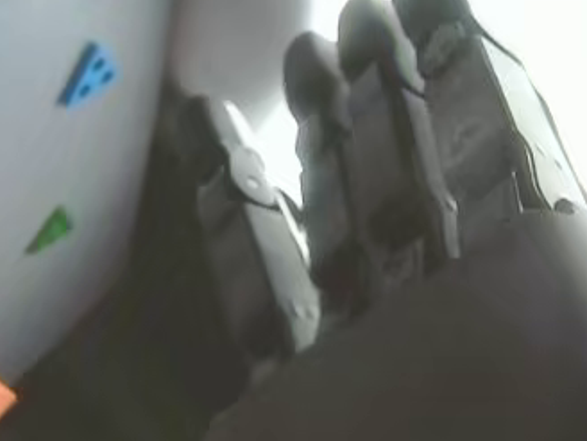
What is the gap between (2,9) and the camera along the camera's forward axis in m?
0.304

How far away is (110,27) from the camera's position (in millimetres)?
395

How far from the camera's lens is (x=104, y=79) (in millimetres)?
432

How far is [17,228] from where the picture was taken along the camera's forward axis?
479 millimetres

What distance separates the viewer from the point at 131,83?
47.3 cm

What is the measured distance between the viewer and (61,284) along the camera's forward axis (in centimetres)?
66.1

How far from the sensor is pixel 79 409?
0.796 meters

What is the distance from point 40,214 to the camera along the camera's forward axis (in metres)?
0.497

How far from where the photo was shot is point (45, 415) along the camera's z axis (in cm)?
77.7
